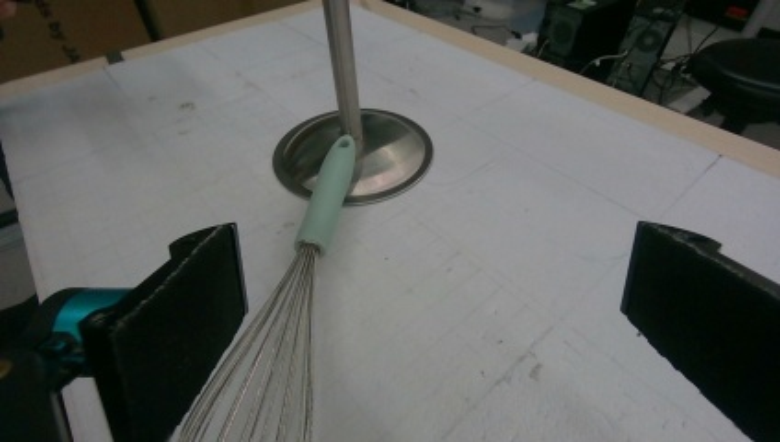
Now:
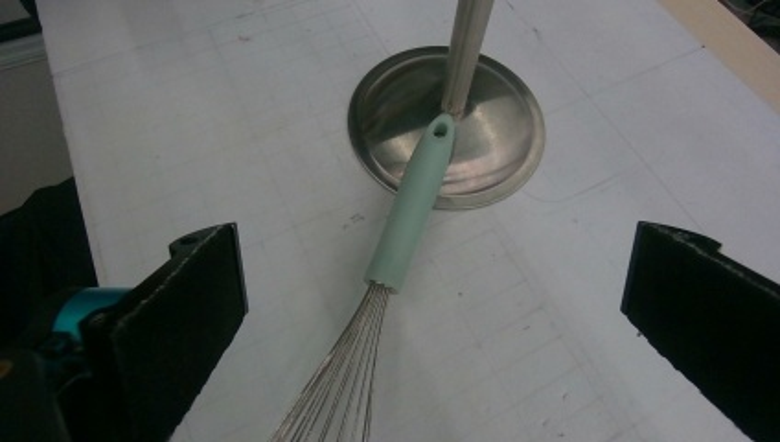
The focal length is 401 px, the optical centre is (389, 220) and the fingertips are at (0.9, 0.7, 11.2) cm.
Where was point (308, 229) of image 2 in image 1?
[245, 240]
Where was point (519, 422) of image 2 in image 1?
[460, 339]
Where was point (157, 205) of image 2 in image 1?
[106, 251]
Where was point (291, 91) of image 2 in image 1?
[224, 156]
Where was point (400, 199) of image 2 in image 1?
[317, 187]
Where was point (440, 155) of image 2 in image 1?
[346, 156]
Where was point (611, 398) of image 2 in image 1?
[535, 303]
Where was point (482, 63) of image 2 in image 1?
[373, 111]
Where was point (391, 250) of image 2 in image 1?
[315, 215]
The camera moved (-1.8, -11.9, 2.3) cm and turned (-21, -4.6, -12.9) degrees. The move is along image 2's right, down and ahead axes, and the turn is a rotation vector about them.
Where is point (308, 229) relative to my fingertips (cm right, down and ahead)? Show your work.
In image 1: (245, 240)
Lens distortion: small
Corrected for the turn = (245, 240) rotated by (21, 4.6, 12.9) degrees = (289, 60)
Shift in y = 60 − 229 = -169 px
Pixels from centre = 60 − 220 = -160 px
Depth = (focal length × move down − pixels from centre × move ahead) ÷ shift = (401 × (-11.9) − (-160) × 2.3) ÷ (-169) = (-4771.9 − (-368)) ÷ (-169) = -4403.9 ÷ (-169) = 26.1 cm
Right of the camera = (x − centre x) × depth ÷ focal length = (308 − 389) × 26.1 ÷ 401 = -5.3 cm
Down from the camera = (y − centre y) × depth ÷ focal length = (229 − 220) × 26.1 ÷ 401 = 0.6 cm
From the fingertips = (right, down, depth) − fingertips = (-5.3, 0.6, 26.1) − (0.9, 0.7, 11.2) = (-6.2, -0.1, 14.9) cm
Between the fingers? no
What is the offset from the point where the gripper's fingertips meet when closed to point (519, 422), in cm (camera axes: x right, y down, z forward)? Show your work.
In image 1: (460, 339)
Lens distortion: small
Corrected for the turn = (460, 339) rotated by (21, 4.6, 12.9) degrees = (478, 206)
Shift in y = 206 − 422 = -216 px
Pixels from centre = 206 − 220 = -14 px
Depth = (focal length × move down − pixels from centre × move ahead) ÷ shift = (401 × (-11.9) − (-14) × 2.3) ÷ (-216) = (-4771.9 − (-32.2)) ÷ (-216) = -4739.7 ÷ (-216) = 21.9 cm
Right of the camera = (x − centre x) × depth ÷ focal length = (519 − 389) × 21.9 ÷ 401 = 7.1 cm
Down from the camera = (y − centre y) × depth ÷ focal length = (422 − 220) × 21.9 ÷ 401 = 11.0 cm
From the fingertips = (right, down, depth) − fingertips = (7.1, 11.0, 21.9) − (0.9, 0.7, 11.2) = (6.2, 10.3, 10.7) cm
Between the fingers? no
